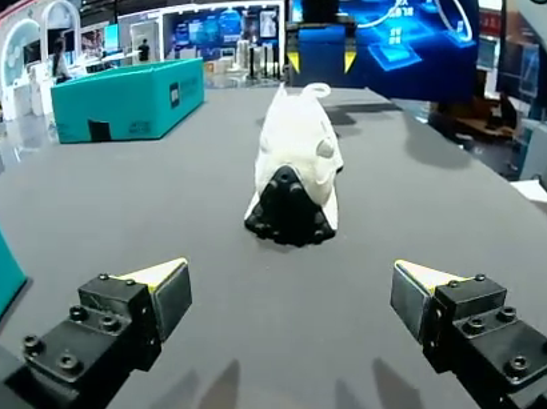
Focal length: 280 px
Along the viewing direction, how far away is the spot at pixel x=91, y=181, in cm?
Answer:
37.6 centimeters
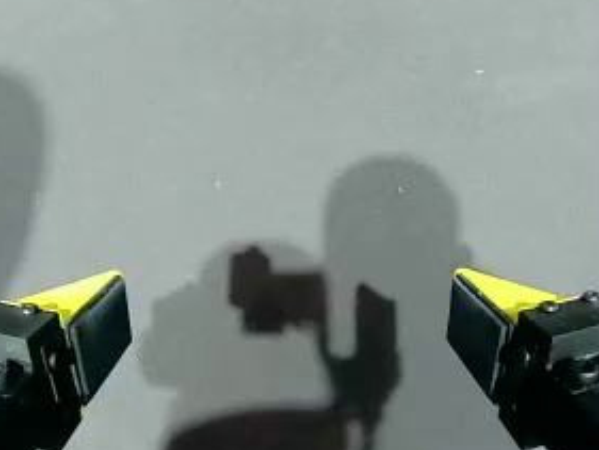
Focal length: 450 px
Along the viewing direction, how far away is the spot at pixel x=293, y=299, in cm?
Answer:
24.0 centimeters
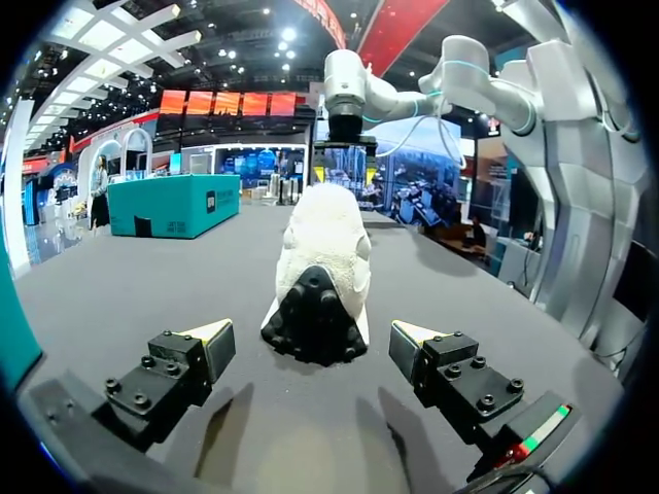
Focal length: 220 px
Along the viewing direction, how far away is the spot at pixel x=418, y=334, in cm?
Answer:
7.4 centimeters
